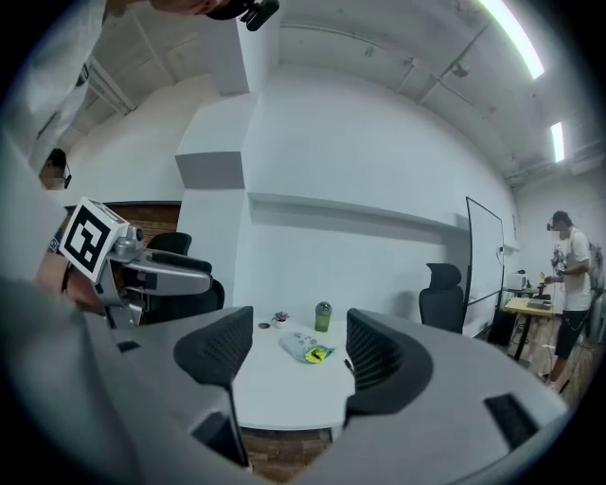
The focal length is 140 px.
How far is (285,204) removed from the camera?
92.3 centimetres

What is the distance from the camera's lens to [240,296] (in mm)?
745

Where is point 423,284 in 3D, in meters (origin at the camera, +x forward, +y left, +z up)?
(0.965, -1.022, -0.382)

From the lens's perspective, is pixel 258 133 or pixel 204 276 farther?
pixel 258 133

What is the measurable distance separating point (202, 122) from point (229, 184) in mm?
434

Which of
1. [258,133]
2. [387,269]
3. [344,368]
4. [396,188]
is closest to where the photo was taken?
[344,368]

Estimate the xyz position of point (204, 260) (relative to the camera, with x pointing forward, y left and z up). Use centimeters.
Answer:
(66.6, 51.6, -10.9)

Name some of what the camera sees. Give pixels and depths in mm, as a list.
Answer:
- pouch [306,345]: 486 mm

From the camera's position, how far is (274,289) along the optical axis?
2.851 feet

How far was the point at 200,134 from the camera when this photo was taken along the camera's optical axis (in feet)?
1.885

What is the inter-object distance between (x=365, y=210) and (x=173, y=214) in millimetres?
1365

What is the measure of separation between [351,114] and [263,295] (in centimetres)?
151.1

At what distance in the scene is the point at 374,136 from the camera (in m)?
0.889

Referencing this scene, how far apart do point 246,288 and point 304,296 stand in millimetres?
374

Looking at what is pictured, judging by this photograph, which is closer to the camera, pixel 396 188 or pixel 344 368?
pixel 344 368

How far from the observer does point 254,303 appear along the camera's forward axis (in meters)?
0.847

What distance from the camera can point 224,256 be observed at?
67.7 cm

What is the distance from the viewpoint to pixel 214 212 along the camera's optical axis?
27.37 inches
